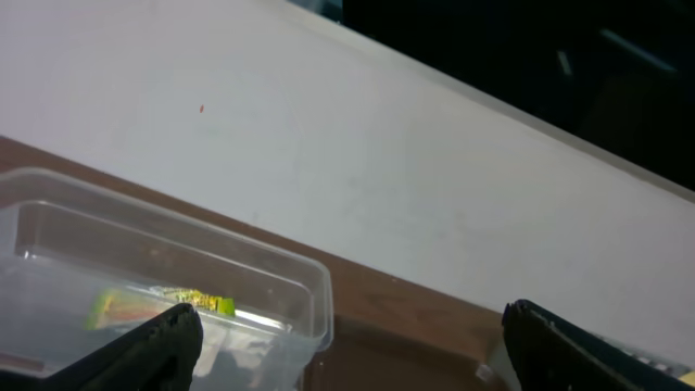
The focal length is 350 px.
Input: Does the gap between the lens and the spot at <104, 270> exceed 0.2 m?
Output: yes
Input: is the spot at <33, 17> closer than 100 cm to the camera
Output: yes
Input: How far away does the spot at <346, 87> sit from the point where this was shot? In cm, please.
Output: Close to 57.6 cm.
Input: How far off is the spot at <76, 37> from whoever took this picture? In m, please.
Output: It's roughly 0.534 m from the lens.
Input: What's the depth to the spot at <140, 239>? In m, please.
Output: Roughly 0.380 m.
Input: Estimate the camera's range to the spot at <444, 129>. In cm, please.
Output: About 60.6 cm.
